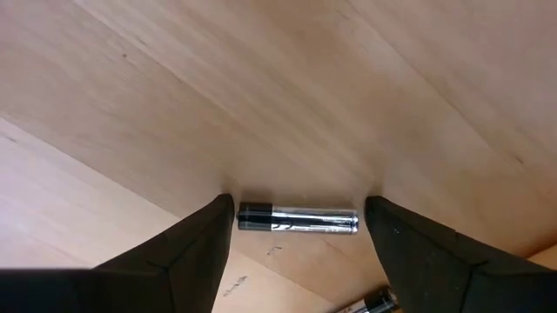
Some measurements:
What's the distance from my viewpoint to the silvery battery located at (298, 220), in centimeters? 9.6 centimeters
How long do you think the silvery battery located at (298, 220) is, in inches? 1.7 inches
